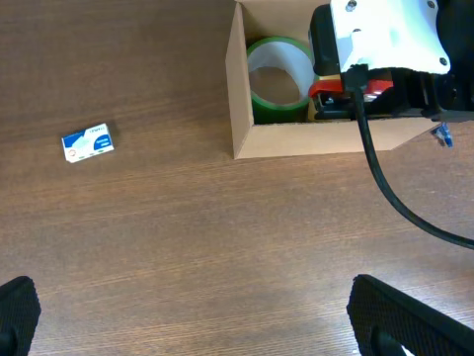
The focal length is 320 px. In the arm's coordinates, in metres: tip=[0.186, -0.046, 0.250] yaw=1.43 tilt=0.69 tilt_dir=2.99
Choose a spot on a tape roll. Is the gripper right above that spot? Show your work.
Tape roll: pixel (277, 52)
Going straight down, the gripper lands at: (194, 265)
Error right in the picture ≈ 0.095 m
Error up in the picture ≈ 0.241 m
Picture right, in the arm's axes = (cos(yaw), sin(yaw)) = (cos(1.43), sin(1.43)) = (0.140, 0.990)
Picture up, in the arm's axes = (-sin(yaw), cos(yaw)) = (-0.990, 0.140)
Move = error right × picture right + error up × picture up = 0.095 × (0.140, 0.990) + 0.241 × (-0.990, 0.140) = (-0.225, 0.128) m
Target = tip + move = (0.186, -0.046) + (-0.225, 0.128) = (-0.039, 0.082) m
Distance to move = √((-0.225)² + 0.128²) = 0.259 m
Lined up (within 0.02 m)? 0.259 ≥ 0.02, so no
